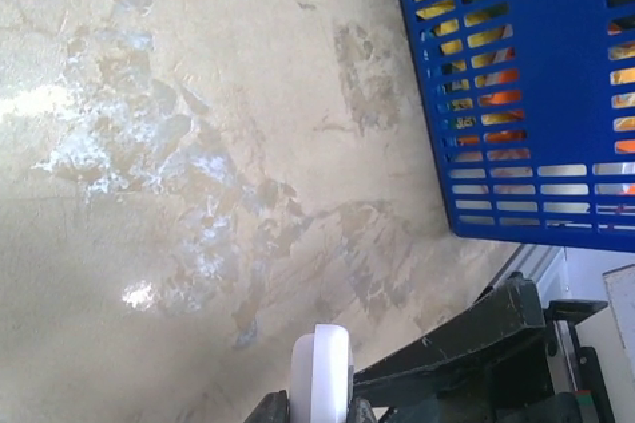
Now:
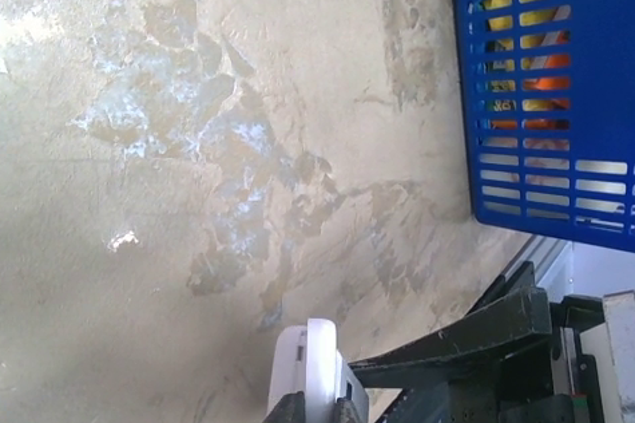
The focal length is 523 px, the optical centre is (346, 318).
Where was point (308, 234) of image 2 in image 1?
[277, 256]
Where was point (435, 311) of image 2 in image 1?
[420, 324]
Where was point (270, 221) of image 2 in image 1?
[237, 245]
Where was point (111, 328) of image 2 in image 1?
[85, 350]
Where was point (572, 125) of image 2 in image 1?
[530, 133]
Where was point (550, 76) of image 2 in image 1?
[502, 91]
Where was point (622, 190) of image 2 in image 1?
[585, 191]
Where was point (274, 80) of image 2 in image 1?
[230, 116]
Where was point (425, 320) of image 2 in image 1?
[410, 333]
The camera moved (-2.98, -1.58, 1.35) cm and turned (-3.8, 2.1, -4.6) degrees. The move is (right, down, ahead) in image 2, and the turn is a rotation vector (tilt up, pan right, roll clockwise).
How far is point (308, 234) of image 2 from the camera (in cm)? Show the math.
Match in image 1: (277, 256)
Lens distortion: small
Corrected for the turn = (277, 256) rotated by (3.8, -2.1, 4.6) degrees = (263, 214)
Disparity in x = 263 − 308 = -45 px
Pixels from centre = 263 − 346 = -83 px
Depth = (focal length × move right − pixels from centre × move ahead) ÷ disparity = (523 × (-2.98) − (-83) × 1.35) ÷ (-45) = (-1558.54 − (-112.05)) ÷ (-45) = -1446.49 ÷ (-45) = 32.1 cm
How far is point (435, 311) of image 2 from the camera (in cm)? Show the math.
Match in image 1: (420, 324)
Lens distortion: small
Corrected for the turn = (420, 324) rotated by (3.8, -2.1, 4.6) degrees = (401, 295)
Disparity in x = 401 − 435 = -34 px
Pixels from centre = 401 − 346 = 55 px
Depth = (focal length × move right − pixels from centre × move ahead) ÷ disparity = (523 × (-2.98) − 55 × 1.35) ÷ (-34) = (-1558.54 − 74.25) ÷ (-34) = -1632.79 ÷ (-34) = 48.0 cm
